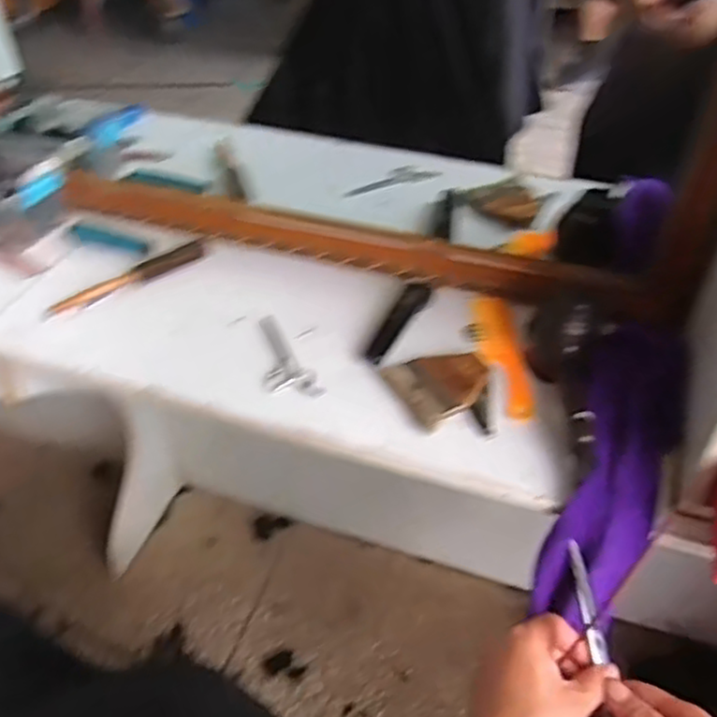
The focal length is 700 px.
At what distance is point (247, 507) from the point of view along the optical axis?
1.644 metres

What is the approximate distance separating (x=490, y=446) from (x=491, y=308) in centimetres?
26.2

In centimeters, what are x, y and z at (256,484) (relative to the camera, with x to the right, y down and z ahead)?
(-22.8, 28.3, 157.7)

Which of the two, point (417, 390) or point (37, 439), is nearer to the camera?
point (417, 390)

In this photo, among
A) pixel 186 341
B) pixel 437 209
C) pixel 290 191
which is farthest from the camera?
pixel 290 191

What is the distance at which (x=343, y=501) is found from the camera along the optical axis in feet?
4.968

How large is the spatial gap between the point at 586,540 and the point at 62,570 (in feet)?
3.870

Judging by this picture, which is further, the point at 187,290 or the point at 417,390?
the point at 187,290

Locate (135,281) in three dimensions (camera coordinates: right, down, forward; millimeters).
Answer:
(-333, -115, 1049)

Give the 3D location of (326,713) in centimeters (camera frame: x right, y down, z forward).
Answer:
(-6.2, 67.8, 134.1)

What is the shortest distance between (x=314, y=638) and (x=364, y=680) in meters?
0.125

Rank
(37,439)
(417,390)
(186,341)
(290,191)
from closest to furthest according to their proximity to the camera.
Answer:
(417,390)
(186,341)
(290,191)
(37,439)

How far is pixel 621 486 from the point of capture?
0.775m

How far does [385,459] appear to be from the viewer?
0.831 metres

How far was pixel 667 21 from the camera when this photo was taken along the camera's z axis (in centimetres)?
126.1

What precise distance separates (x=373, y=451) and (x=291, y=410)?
12.7 cm

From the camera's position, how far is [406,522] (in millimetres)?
1509

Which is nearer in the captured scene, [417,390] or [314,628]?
[417,390]

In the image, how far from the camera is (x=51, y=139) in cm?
122.4

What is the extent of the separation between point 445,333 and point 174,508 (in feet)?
3.052

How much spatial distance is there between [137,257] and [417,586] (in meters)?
0.901

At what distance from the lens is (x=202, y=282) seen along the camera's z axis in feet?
3.424

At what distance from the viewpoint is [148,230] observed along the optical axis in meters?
1.139
